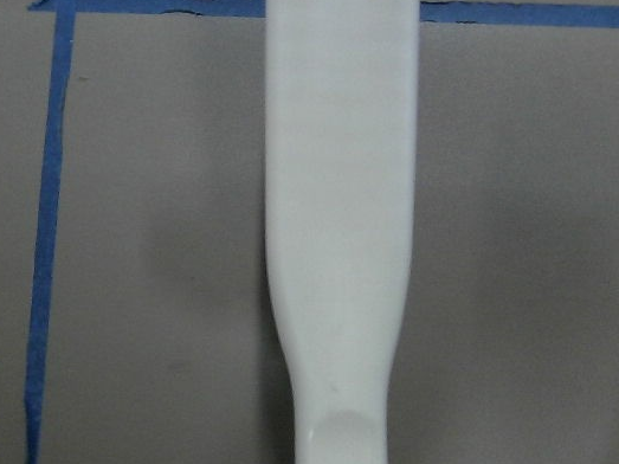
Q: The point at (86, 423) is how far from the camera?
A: 26.3 cm
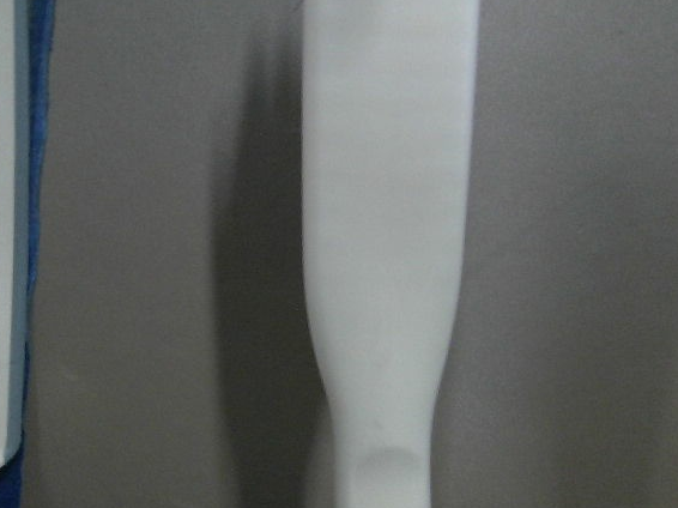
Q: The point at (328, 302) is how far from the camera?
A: 12.0 cm
